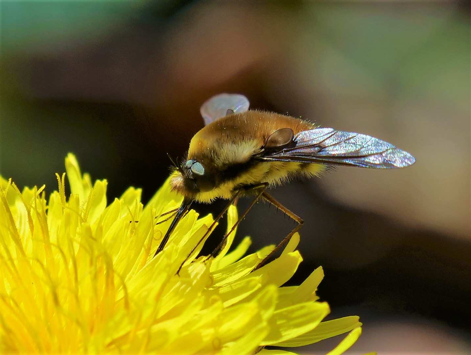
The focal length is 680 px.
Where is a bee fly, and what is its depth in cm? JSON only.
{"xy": [264, 157], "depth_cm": 4.6}
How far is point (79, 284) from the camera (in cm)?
4.2
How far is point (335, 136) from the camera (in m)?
0.047
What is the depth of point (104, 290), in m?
0.041
